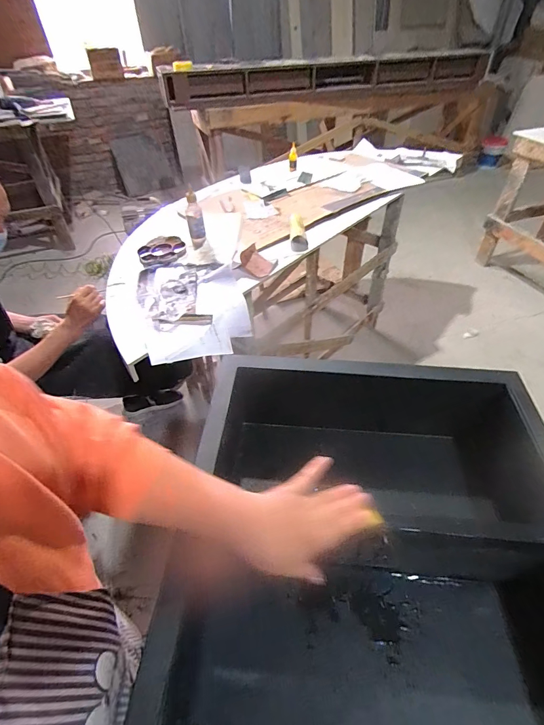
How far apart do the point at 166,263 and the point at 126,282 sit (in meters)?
0.135

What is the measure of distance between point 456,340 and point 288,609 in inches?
74.86

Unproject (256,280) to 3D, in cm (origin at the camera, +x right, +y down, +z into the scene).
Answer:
(-4.5, -24.1, 109.1)

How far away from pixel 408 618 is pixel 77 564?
465 millimetres

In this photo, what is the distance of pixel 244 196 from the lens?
1.442m

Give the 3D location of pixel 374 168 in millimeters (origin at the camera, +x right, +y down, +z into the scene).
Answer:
(447, -844, 1622)

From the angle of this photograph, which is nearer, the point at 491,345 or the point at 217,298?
the point at 217,298

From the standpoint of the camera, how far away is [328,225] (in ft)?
4.372

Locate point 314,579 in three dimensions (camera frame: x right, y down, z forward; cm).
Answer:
(5.1, 25.7, 44.2)

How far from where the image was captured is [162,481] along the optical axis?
0.398 metres

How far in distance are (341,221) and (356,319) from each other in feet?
2.909

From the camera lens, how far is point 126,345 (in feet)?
2.968

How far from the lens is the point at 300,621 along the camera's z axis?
52.3 cm

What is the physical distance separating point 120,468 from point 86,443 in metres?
0.042

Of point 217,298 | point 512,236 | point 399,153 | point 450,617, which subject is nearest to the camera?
point 450,617

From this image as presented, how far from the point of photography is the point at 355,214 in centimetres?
139.0

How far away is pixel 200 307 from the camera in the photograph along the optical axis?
0.998m

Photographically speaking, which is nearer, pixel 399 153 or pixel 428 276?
pixel 399 153

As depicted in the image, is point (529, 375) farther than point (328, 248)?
No

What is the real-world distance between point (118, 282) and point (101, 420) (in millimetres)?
776

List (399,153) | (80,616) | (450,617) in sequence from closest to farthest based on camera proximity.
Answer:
1. (80,616)
2. (450,617)
3. (399,153)

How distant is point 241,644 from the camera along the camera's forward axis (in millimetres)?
503

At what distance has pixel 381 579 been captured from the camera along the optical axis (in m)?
0.550
